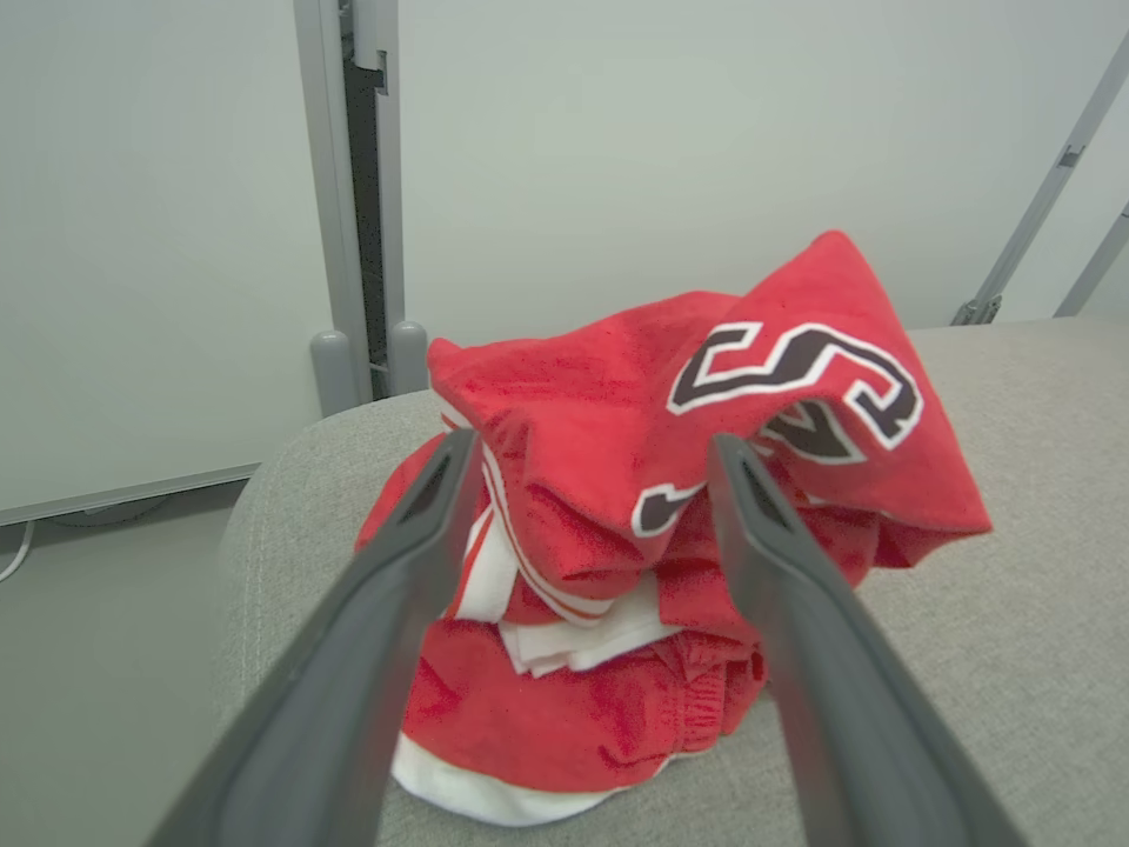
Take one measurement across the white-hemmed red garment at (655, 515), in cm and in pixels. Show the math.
Real size ≈ 14.4 cm
Endpoints: (602, 319), (717, 740)
Size in the image = sqrt((717 - 602)^2 + (740 - 319)^2) = 436 px
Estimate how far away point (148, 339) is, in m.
0.517
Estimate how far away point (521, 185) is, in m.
0.579
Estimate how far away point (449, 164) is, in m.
0.538
